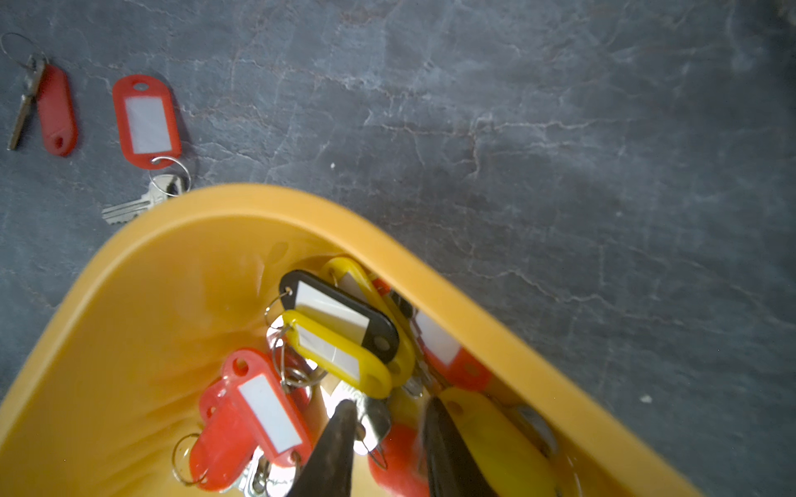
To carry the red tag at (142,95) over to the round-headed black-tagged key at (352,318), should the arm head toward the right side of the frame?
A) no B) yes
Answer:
B
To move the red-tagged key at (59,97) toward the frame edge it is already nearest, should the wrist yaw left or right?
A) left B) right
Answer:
B
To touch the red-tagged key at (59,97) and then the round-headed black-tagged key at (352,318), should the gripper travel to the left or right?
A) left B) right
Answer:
B
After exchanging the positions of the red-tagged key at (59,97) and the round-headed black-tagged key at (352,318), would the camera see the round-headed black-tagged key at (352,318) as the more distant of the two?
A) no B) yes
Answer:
B
